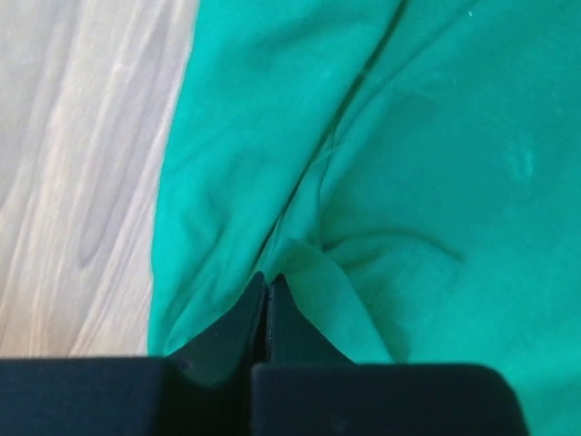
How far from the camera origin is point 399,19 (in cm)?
15.7

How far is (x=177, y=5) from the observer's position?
18.2 cm

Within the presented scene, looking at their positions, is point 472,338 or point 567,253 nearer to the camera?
point 567,253

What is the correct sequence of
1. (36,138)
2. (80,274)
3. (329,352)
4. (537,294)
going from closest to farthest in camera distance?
(329,352), (537,294), (36,138), (80,274)

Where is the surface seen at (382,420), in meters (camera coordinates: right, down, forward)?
(0.006, 0.014, 0.030)

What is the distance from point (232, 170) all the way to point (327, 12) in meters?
0.068

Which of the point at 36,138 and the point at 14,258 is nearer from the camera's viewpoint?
the point at 36,138

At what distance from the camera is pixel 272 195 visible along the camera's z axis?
175 millimetres

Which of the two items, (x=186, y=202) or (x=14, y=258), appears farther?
(x=14, y=258)

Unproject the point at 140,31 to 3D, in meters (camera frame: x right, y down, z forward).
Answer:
(-0.066, -0.082, 0.191)

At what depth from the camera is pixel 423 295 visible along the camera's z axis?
0.191 metres

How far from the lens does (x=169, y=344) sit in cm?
21.1

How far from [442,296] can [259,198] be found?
9.0 centimetres

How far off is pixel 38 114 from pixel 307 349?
20.8 cm

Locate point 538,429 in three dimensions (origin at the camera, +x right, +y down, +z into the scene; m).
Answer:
(0.113, 0.096, 0.195)

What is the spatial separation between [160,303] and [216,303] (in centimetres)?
2.9

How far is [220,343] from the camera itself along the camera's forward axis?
0.085 metres

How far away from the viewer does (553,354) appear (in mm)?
184

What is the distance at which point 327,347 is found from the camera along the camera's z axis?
3.30 inches

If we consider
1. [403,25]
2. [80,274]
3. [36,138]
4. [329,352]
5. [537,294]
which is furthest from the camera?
[80,274]

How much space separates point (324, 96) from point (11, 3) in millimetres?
163

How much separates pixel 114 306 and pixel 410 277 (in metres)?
0.169

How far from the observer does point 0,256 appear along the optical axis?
0.266 metres
